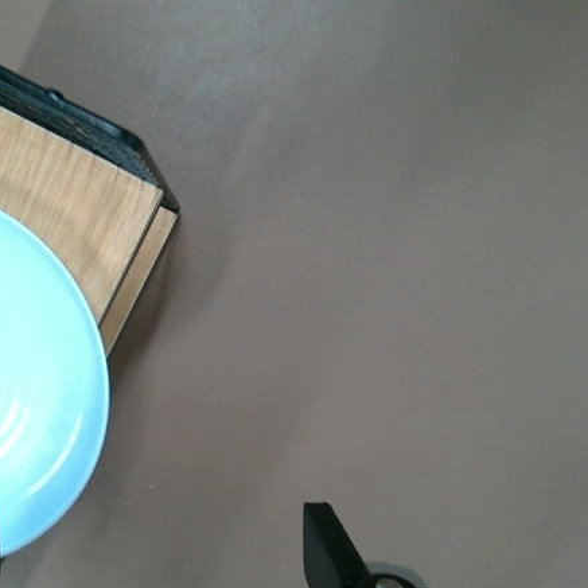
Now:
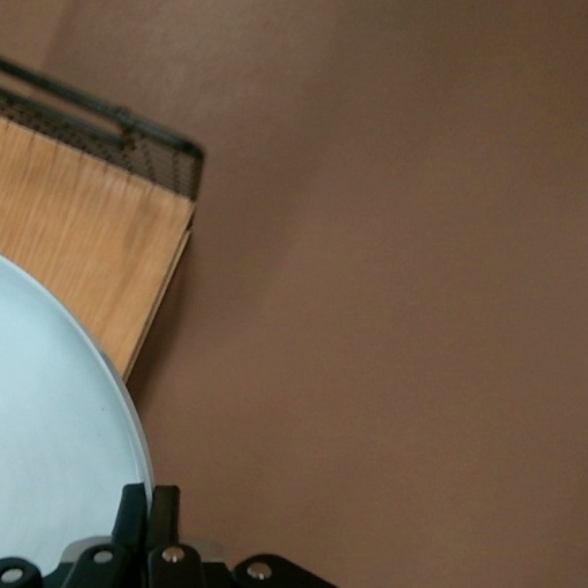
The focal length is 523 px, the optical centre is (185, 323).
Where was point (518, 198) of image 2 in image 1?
[527, 203]
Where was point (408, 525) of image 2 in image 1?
[380, 529]
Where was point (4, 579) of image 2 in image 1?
on the gripper
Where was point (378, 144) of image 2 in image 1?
[382, 136]
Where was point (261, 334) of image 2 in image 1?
[245, 325]
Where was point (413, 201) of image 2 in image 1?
[414, 198]
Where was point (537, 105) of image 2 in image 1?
[557, 104]
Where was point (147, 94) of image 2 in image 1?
[144, 68]
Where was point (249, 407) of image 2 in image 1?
[227, 397]
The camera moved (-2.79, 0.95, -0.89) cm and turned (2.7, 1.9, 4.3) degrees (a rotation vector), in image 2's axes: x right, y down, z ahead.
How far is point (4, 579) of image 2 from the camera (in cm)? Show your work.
In image 1: it moves with the camera, so can't triangulate
Depth ≈ 10.7 cm
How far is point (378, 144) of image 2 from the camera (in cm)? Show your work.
In image 1: (382, 136)
Lens distortion: small
Without the rotation = (382, 136) rotated by (-2.7, -1.9, -4.3) degrees = (346, 152)
Shift in x = 346 - 378 = -32 px
Pixels from centre = 346 - 185 = 161 px
Depth = (focal length · move right - pixels from centre · move ahead) / shift = (523 · (-2.79) - 161 · (-0.89)) / (-32) = (-1459.17 - (-143.29)) / (-32) = -1315.88 / (-32) = 41.1 cm
